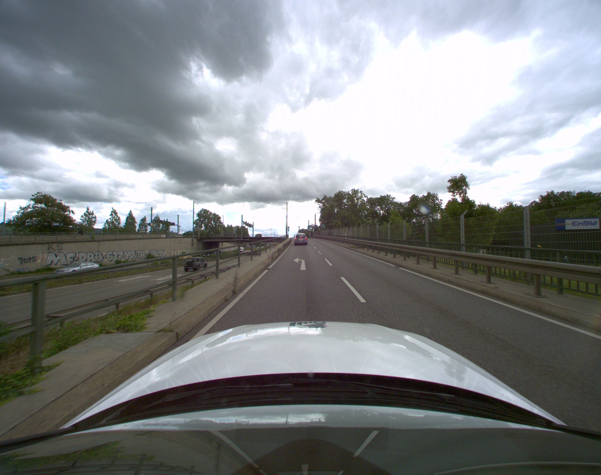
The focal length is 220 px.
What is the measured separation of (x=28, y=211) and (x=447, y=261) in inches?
2417

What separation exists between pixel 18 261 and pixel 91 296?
25121 mm

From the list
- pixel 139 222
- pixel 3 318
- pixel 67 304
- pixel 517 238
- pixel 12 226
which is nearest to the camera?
pixel 517 238

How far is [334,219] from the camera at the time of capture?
6088 centimetres

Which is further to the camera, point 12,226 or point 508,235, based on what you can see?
point 12,226

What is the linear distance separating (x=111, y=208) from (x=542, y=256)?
241 feet

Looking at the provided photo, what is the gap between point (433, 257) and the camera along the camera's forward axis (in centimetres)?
910

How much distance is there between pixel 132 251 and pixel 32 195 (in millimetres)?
17143

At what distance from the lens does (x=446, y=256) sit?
8.15 metres

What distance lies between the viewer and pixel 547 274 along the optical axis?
4.75 metres

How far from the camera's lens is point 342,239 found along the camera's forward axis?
1153 inches

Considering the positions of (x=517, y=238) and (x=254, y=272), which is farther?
(x=254, y=272)

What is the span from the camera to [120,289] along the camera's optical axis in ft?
52.9

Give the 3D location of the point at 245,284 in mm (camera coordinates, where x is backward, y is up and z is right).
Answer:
(-7172, -1526, -1891)

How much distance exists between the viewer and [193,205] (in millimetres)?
72872

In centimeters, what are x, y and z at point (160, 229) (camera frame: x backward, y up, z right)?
(-7206, 211, -4627)

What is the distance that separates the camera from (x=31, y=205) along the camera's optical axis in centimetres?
3844

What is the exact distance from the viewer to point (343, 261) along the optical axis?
12772 millimetres

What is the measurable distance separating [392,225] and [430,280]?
11.4m

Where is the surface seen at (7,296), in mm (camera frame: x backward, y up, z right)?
(-14217, -3765, -18800)

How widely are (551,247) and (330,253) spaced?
42.3 feet

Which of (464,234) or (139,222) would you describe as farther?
(139,222)

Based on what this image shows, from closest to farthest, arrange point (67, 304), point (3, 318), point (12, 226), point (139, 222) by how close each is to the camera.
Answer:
point (3, 318) → point (67, 304) → point (12, 226) → point (139, 222)
